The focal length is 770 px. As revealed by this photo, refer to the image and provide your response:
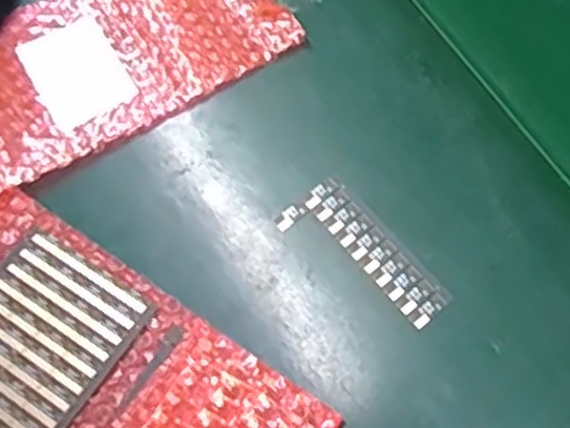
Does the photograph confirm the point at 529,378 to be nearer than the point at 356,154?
Yes

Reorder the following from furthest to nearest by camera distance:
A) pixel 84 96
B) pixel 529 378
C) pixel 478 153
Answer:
pixel 84 96 → pixel 478 153 → pixel 529 378

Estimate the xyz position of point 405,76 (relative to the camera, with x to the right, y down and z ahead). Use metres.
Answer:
(0.072, -0.081, 0.448)

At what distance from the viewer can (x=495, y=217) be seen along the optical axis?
40.7 centimetres

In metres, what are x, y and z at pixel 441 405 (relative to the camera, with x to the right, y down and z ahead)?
(0.078, 0.095, 0.372)

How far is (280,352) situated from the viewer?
1.305 ft

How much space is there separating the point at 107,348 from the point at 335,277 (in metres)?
0.12

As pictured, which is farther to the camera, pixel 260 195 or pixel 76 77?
pixel 76 77

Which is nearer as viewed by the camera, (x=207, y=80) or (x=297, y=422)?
(x=297, y=422)

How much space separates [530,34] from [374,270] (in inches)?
7.70

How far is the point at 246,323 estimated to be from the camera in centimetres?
40.6

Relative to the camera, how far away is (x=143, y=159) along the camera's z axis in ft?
1.50

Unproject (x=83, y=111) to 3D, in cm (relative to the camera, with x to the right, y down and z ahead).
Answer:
(-11.5, -5.9, 46.8)

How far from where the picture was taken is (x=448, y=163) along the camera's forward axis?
1.395ft

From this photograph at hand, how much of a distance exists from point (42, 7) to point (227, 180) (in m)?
0.17

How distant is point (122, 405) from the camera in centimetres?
39.7

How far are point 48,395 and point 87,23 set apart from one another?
0.23 meters

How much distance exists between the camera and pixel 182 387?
1.283 feet

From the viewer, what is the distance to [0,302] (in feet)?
1.41

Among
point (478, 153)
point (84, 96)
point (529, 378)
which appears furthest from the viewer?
point (84, 96)

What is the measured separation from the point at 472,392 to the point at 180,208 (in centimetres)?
18.9

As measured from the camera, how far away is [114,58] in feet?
1.58

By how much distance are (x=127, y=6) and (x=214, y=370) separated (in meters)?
0.24
